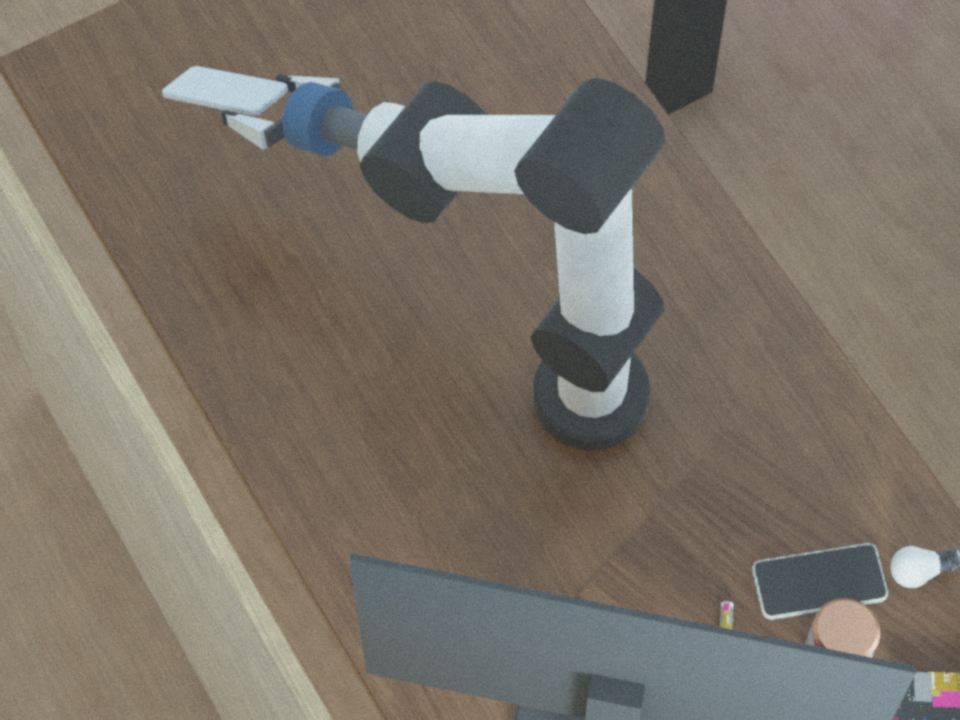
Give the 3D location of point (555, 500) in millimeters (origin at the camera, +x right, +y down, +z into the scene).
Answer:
(90, 167, 2754)

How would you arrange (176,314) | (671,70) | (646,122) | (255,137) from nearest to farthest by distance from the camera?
(646,122), (255,137), (176,314), (671,70)

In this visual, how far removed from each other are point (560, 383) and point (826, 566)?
1.236ft

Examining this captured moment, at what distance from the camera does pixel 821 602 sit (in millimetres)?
2685

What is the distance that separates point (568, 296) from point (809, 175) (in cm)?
157.0

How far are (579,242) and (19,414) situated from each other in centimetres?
165.4

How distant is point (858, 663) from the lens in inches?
85.65

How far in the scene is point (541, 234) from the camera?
291.4 centimetres

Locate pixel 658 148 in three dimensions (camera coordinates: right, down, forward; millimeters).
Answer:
(180, -213, 2336)

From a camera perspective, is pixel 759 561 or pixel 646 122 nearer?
pixel 646 122

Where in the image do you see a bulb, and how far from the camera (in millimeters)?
(922, 565), 2665 millimeters

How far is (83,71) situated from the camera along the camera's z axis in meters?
3.025

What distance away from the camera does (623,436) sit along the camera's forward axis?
2.767 m

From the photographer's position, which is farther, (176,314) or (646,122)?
(176,314)

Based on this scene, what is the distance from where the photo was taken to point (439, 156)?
2485mm

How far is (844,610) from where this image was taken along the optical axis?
8.440 feet

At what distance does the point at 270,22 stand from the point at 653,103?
0.516 metres

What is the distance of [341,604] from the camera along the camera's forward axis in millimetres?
2697
